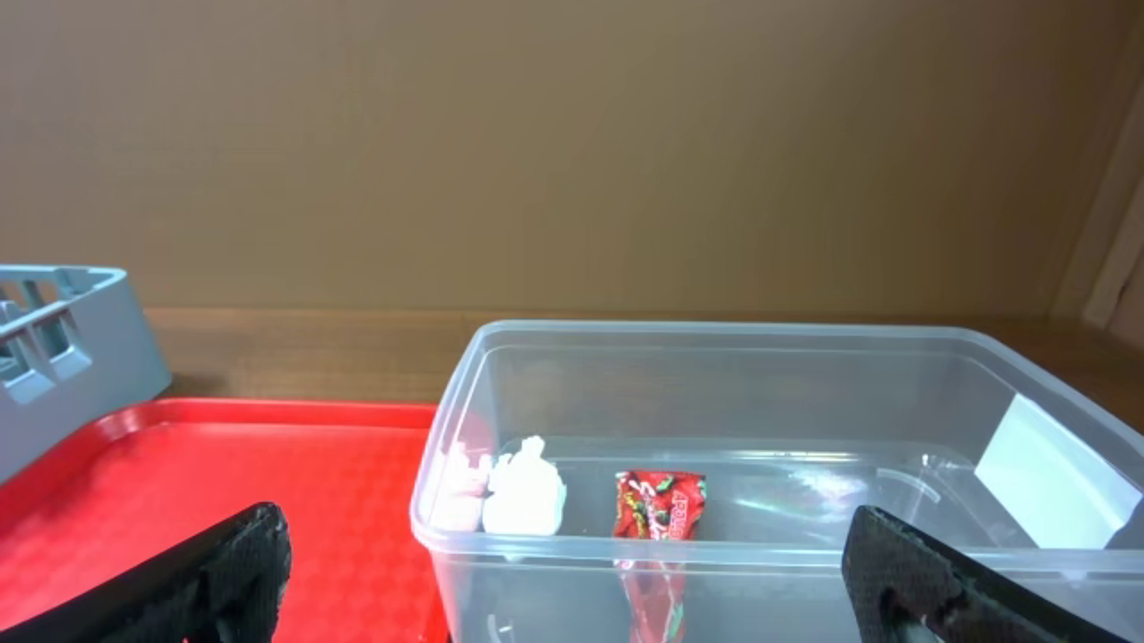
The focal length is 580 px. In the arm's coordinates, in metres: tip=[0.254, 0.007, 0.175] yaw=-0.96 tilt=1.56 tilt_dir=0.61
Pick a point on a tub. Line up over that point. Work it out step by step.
Tub: at (785, 467)
Where the gripper would land: below the image
Offset right in the image ~ 0.147 m
Offset up in the image ~ 0.244 m
Image right, in the arm's axes = (cos(yaw), sin(yaw)) = (cos(-0.96), sin(-0.96)) = (0.574, -0.819)
Image up, in the arm's axes = (-sin(yaw), cos(yaw)) = (0.819, 0.574)
Move = offset right * image right + offset up * image up = 0.147 * (0.574, -0.819) + 0.244 * (0.819, 0.574) = (0.284, 0.020) m
Target = tip + move = (0.254, 0.007) + (0.284, 0.020) = (0.538, 0.027) m
Distance to move = sqrt(0.284**2 + 0.020**2) = 0.285 m
Lined up to begin with (within 0.02 m)? 0.285 >= 0.02, so no
